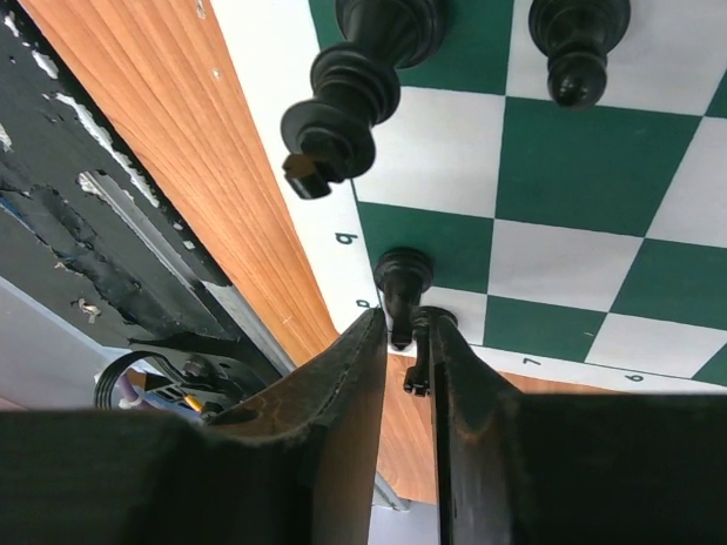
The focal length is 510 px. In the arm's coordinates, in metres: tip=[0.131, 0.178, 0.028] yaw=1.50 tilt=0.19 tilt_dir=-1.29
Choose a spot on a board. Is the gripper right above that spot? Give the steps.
Board: pixel (671, 234)
Going straight down, the gripper lands at: (405, 321)
Offset right in the picture ~ 0.065 m
Offset up in the picture ~ 0.037 m
Picture right, in the arm's axes = (cos(yaw), sin(yaw)) = (cos(1.50), sin(1.50)) = (0.071, 0.997)
Picture up, in the arm's axes = (-sin(yaw), cos(yaw)) = (-0.997, 0.071)
Move = offset right * picture right + offset up * picture up = 0.065 * (0.071, 0.997) + 0.037 * (-0.997, 0.071) = (-0.032, 0.067) m
Goal = tip + move = (0.131, 0.178) + (-0.032, 0.067) = (0.099, 0.245) m
Distance to move = sqrt((-0.032)**2 + 0.067**2) = 0.074 m
Lined up (within 0.02 m)? 0.074 >= 0.02, so no
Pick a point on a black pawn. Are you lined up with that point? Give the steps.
Black pawn: pixel (581, 9)
Going straight down, the gripper lands at: (405, 321)
Offset right in the picture ~ 0.031 m
Offset up in the picture ~ 0.092 m
Picture right, in the arm's axes = (cos(yaw), sin(yaw)) = (cos(1.50), sin(1.50)) = (0.071, 0.997)
Picture up, in the arm's axes = (-sin(yaw), cos(yaw)) = (-0.997, 0.071)
Move = offset right * picture right + offset up * picture up = 0.031 * (0.071, 0.997) + 0.092 * (-0.997, 0.071) = (-0.090, 0.037) m
Goal = tip + move = (0.131, 0.178) + (-0.090, 0.037) = (0.041, 0.215) m
Distance to move = sqrt((-0.090)**2 + 0.037**2) = 0.097 m
Lined up (within 0.02 m)? 0.097 >= 0.02, so no
